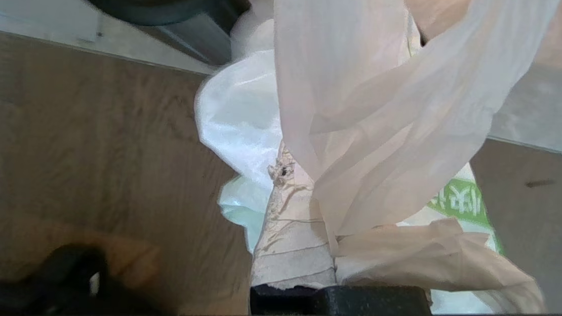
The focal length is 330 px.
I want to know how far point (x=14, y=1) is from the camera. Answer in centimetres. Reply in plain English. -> From the viewpoint of this photo, point (x=14, y=1) is 65.1 cm away.
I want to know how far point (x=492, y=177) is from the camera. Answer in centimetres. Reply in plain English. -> From the viewpoint of this photo, point (x=492, y=177) is 60.8 cm away.
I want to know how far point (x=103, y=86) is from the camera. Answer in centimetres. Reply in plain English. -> From the viewpoint of this photo, point (x=103, y=86) is 65.5 cm away.
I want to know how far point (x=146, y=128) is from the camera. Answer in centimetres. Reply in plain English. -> From the viewpoint of this photo, point (x=146, y=128) is 65.8 cm away.
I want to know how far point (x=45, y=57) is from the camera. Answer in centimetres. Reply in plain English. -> From the viewpoint of this photo, point (x=45, y=57) is 65.8 cm away.
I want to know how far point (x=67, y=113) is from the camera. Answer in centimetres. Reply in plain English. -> From the viewpoint of this photo, point (x=67, y=113) is 66.9 cm away.
